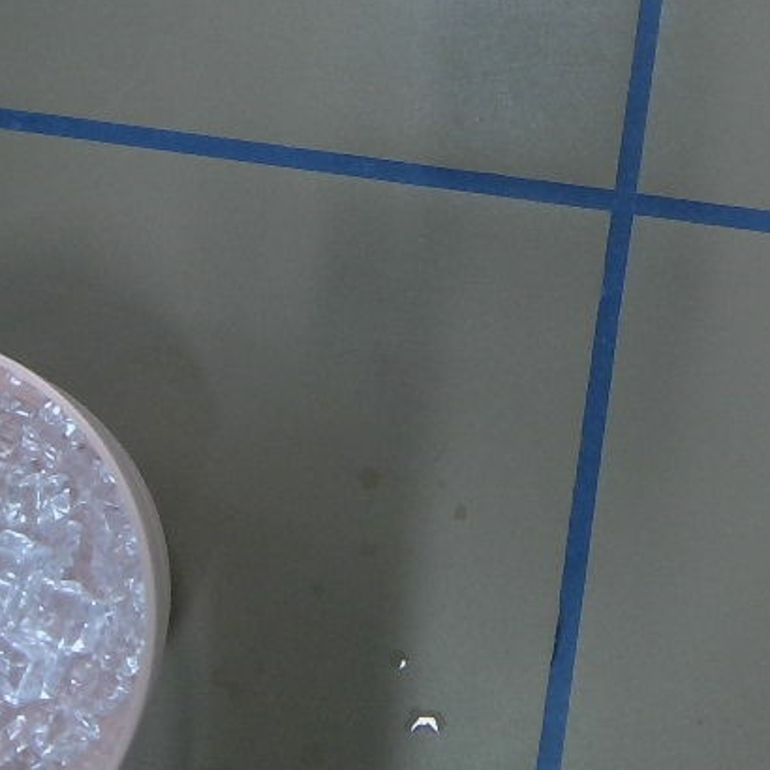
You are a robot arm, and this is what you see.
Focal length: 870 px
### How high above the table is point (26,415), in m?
0.038 m

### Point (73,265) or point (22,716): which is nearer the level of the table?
Point (73,265)

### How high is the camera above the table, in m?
0.391 m

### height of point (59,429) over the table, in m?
0.040 m

